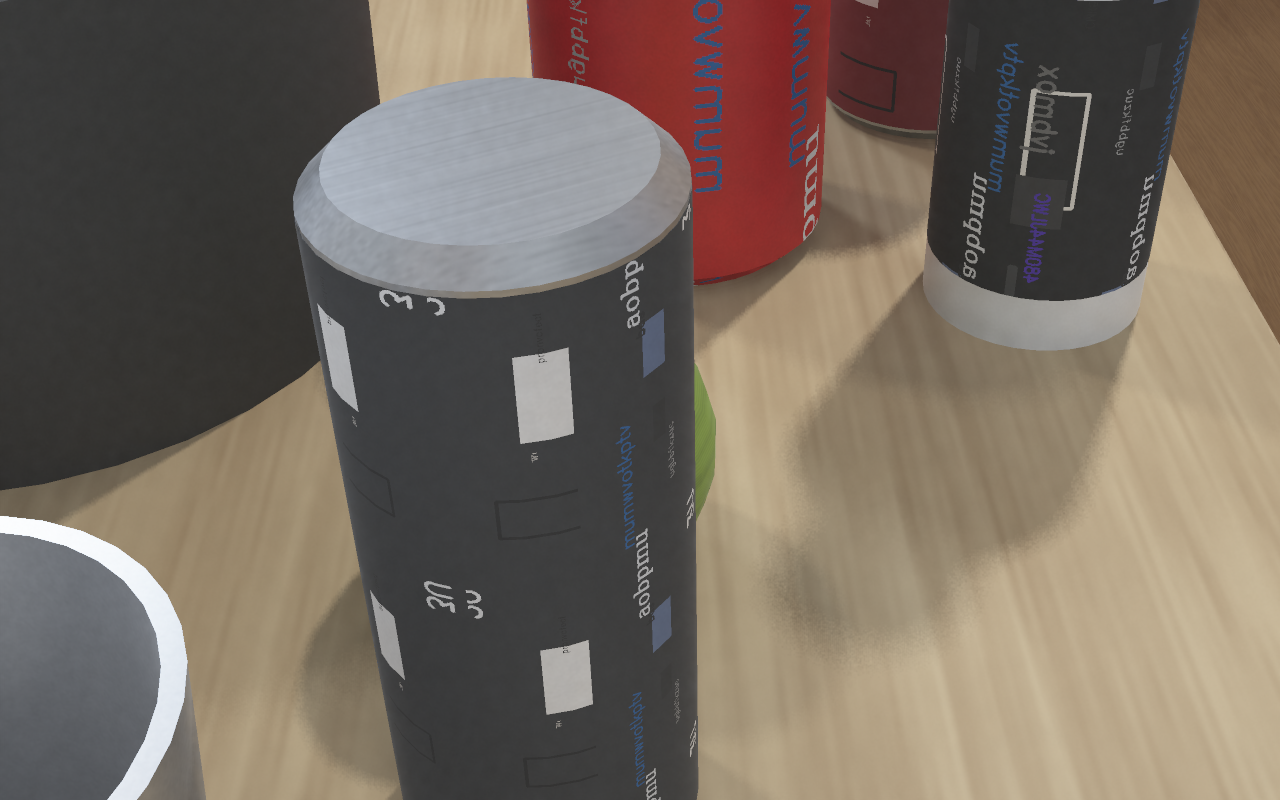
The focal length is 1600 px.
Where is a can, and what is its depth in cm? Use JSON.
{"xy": [516, 432], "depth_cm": 20.6}
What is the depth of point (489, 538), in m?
0.217
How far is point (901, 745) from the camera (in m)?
0.301
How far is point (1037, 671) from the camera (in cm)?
31.4
